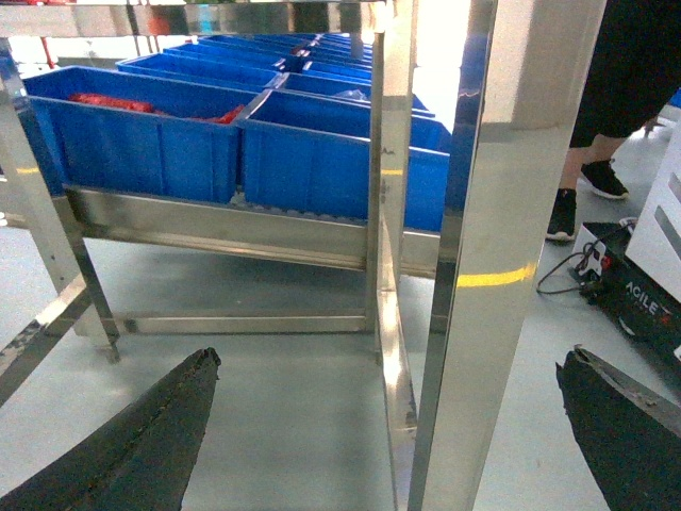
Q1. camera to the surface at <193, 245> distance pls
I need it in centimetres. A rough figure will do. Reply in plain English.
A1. Relative to the camera, the surface at <193, 245> sits at a depth of 88 centimetres.

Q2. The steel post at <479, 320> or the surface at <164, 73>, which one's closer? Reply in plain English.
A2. Of the surface at <164, 73> and the steel post at <479, 320>, the camera is closer to the steel post at <479, 320>.

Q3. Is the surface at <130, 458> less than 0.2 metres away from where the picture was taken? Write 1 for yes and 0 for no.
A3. 1

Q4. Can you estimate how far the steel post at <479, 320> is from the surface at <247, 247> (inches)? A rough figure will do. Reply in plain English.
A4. The steel post at <479, 320> lies at a distance from the surface at <247, 247> of about 29 inches.

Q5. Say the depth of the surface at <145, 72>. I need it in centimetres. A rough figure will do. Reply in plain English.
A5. In camera coordinates, the surface at <145, 72> has a depth of 126 centimetres.

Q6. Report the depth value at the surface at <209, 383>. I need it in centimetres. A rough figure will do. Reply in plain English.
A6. The camera is separated from the surface at <209, 383> by 10 centimetres.

